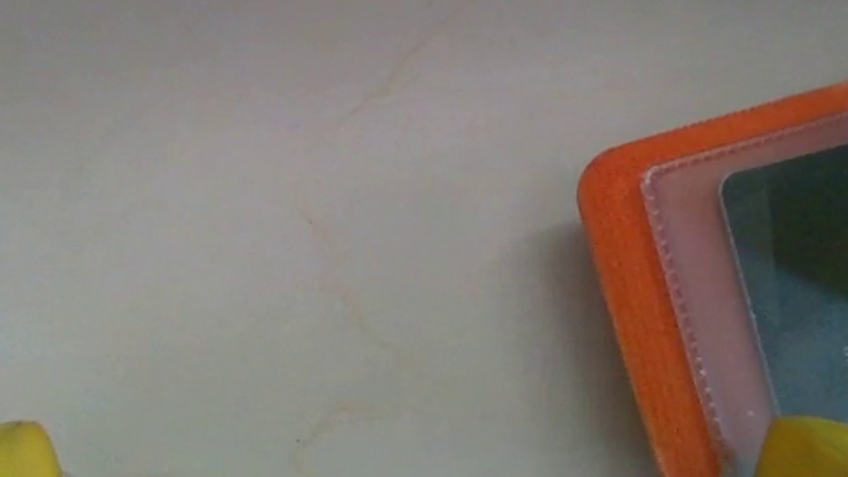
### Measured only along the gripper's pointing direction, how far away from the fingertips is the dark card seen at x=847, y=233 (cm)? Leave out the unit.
1.7

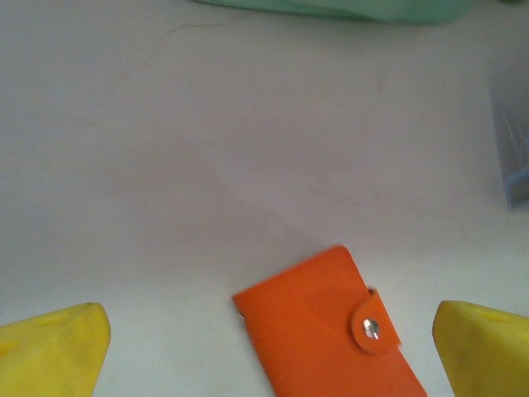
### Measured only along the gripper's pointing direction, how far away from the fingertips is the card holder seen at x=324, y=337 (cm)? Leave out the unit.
6.1

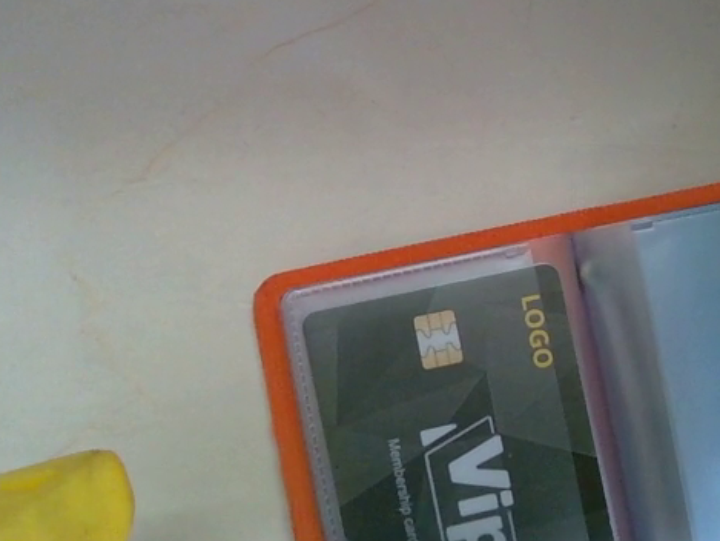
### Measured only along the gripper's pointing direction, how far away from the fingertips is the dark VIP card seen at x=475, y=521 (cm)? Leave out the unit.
1.9

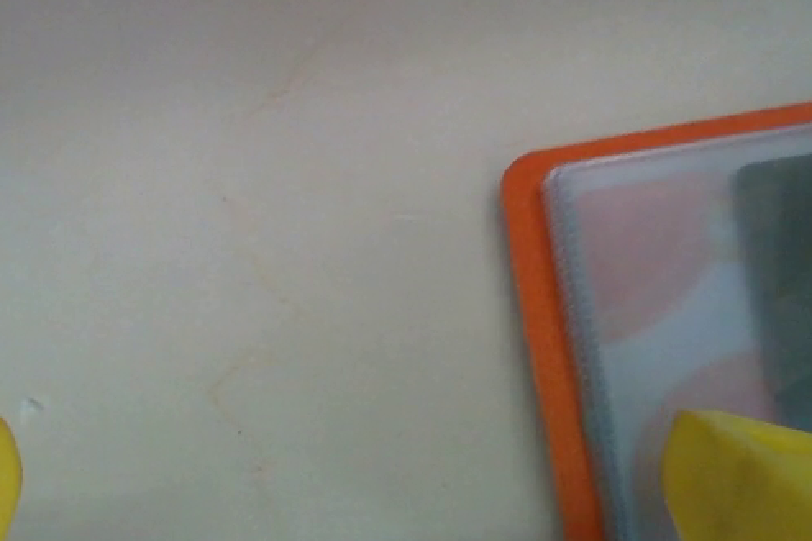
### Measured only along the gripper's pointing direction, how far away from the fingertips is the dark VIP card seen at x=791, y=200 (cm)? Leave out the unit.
4.1

